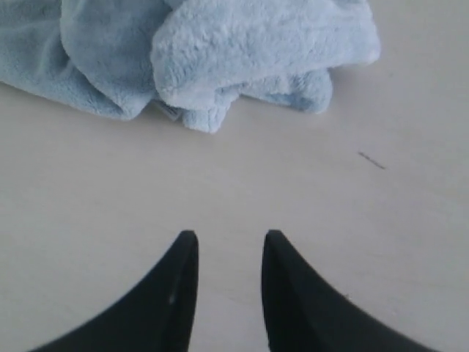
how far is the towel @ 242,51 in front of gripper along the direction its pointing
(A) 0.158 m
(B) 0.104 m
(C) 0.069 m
(C)
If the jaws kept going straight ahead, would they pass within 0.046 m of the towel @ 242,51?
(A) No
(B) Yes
(A)
